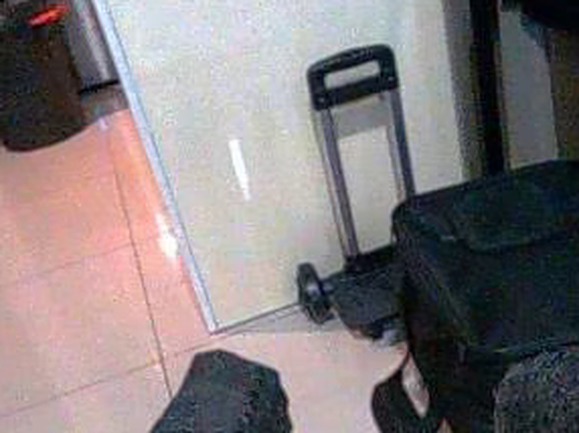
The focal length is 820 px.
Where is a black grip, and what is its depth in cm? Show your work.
Location: (377, 55)
Edges: (311, 87), (394, 62)
Span in pixels = √((394 - 311)² + (87 - 62)²) = 87 px
True span ≈ 13.8 cm
Depth = focal length · true span / span in pixels = 820 · 13.8 / 87 = 130.1 cm
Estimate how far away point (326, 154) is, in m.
1.324
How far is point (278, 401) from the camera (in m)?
0.095
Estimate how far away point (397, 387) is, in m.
1.195
